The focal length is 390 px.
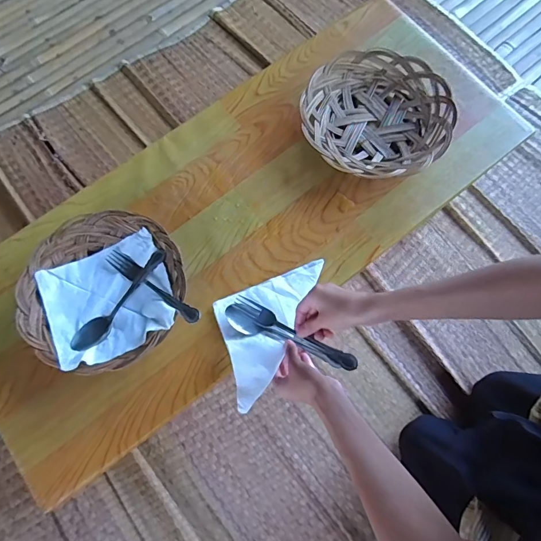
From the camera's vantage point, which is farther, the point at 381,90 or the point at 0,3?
the point at 0,3

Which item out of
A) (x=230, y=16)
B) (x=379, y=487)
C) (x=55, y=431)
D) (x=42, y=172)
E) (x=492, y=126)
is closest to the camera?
(x=379, y=487)

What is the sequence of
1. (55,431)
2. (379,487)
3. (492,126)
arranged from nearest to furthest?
(379,487)
(55,431)
(492,126)

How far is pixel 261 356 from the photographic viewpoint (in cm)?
55.2

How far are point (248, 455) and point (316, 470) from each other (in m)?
0.143

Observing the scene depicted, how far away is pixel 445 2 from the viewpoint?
1.099 meters

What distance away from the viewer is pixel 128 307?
23.27 inches

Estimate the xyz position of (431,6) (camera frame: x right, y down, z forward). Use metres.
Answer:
(0.459, -0.750, 1.107)

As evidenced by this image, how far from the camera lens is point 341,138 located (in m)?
0.651

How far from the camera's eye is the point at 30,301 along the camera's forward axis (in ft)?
1.893

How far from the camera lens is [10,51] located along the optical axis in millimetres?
1160

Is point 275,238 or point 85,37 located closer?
point 275,238

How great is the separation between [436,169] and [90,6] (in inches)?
46.01

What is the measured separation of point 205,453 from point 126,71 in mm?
1008

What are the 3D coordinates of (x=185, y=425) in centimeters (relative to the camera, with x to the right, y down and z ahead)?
(-17.7, 32.6, 83.2)

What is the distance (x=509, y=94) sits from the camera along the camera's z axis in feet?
3.282

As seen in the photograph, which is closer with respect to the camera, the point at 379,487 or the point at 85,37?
the point at 379,487

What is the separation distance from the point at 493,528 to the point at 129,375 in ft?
1.603

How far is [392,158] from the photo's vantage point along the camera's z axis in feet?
2.067

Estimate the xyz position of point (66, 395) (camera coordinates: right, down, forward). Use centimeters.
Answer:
(-29.3, 17.9, 57.5)

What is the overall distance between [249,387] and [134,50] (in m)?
1.051

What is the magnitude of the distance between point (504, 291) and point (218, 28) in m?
1.107

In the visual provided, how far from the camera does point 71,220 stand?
1.989ft
